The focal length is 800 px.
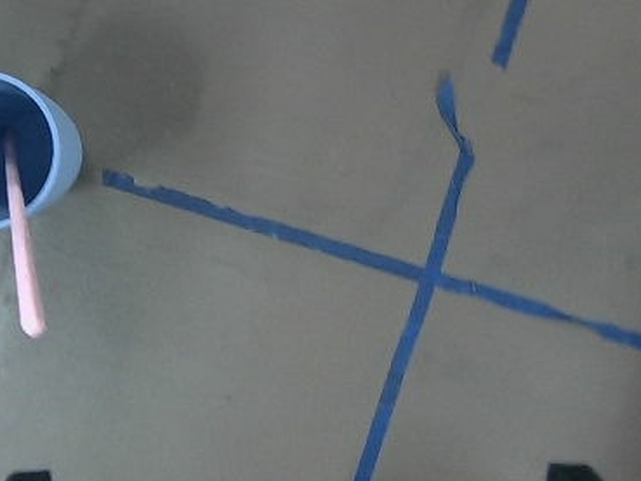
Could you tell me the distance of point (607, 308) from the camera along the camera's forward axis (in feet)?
1.650

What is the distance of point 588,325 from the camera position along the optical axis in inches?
19.83

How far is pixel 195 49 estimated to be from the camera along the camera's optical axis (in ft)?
1.563

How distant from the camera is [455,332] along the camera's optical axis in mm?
500

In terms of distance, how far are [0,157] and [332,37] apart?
0.704 feet

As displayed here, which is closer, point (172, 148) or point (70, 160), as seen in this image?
point (70, 160)

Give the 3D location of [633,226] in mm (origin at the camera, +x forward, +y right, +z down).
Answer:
(499, 185, -9)

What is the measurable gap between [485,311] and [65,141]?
0.267 metres

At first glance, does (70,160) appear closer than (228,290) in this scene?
Yes

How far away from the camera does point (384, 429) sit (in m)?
0.504

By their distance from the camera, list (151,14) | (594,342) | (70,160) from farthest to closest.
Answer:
(594,342) → (151,14) → (70,160)

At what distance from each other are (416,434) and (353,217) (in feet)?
0.452

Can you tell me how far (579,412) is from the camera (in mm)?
509

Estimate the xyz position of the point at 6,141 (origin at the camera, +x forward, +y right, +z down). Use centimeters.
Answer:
(46.4, -18.8, -5.9)

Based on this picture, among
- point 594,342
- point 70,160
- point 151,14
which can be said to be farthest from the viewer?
point 594,342

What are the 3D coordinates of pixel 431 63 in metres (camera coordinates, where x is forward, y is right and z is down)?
(0.484, 0.066, -0.106)

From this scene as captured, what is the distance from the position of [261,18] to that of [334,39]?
0.046 m

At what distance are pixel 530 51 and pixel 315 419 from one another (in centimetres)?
25.7

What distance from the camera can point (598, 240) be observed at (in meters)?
0.499

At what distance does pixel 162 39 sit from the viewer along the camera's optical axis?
47.5 cm

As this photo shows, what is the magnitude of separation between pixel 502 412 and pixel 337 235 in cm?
14.6

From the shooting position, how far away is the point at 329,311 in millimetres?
496
